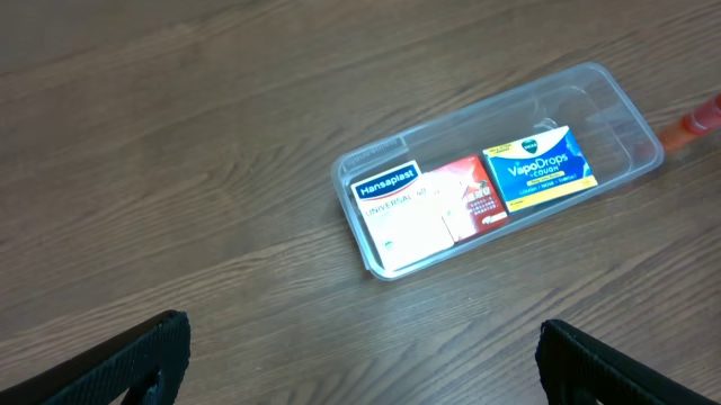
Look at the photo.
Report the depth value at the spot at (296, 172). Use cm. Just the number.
46.9
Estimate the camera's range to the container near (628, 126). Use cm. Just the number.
38.3
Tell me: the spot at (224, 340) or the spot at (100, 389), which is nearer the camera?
spot at (100, 389)
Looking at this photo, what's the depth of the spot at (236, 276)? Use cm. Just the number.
43.2
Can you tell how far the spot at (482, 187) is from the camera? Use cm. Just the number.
42.1
